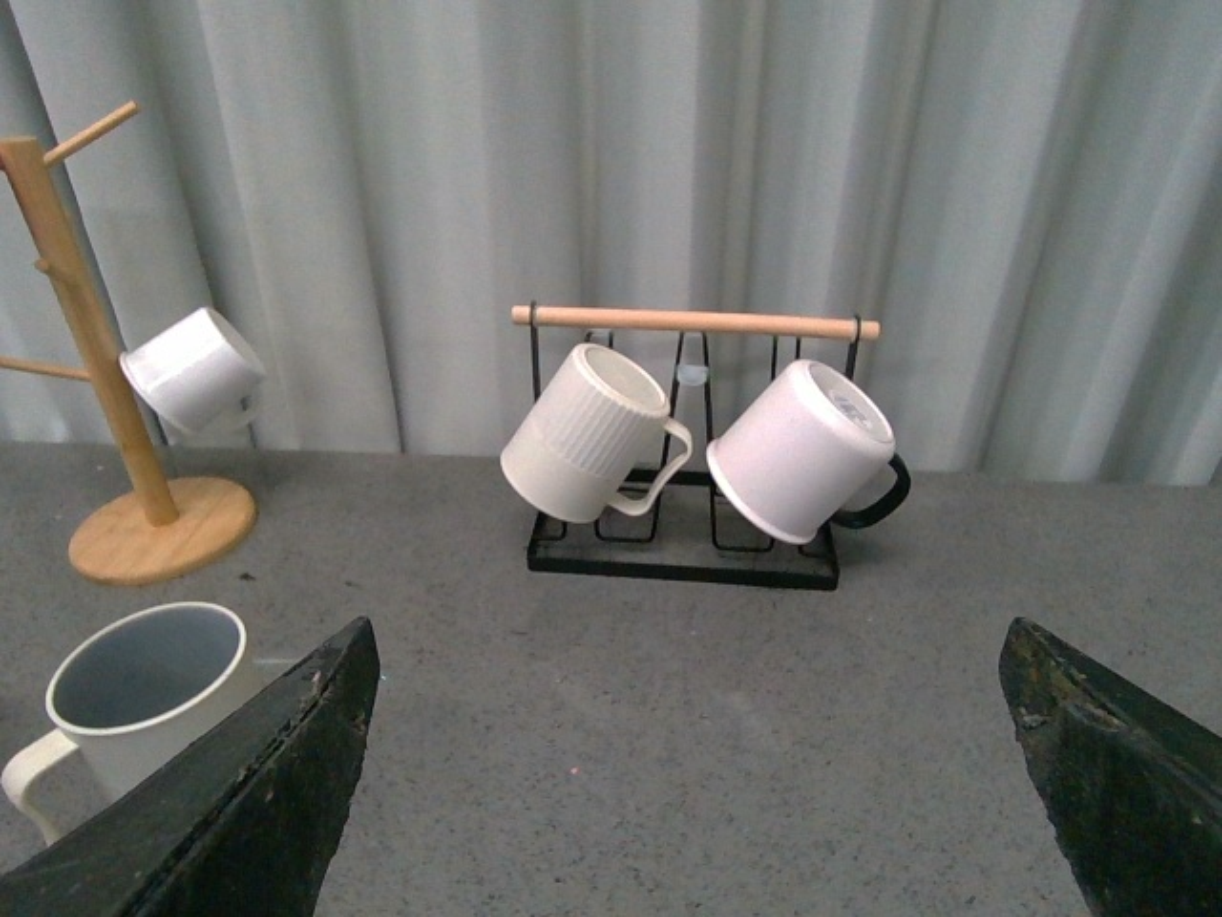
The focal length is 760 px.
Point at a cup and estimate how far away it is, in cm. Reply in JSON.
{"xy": [569, 457], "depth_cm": 48.5}
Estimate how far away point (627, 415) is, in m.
0.471
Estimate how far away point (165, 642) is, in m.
0.378
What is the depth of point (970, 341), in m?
0.626
